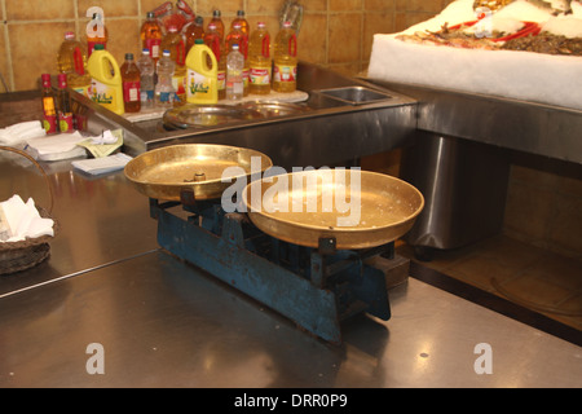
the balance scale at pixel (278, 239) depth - 5 feet
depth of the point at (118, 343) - 5 feet
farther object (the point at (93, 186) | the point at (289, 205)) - the point at (93, 186)
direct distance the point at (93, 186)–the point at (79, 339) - 2 feet
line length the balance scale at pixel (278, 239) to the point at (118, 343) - 1 foot
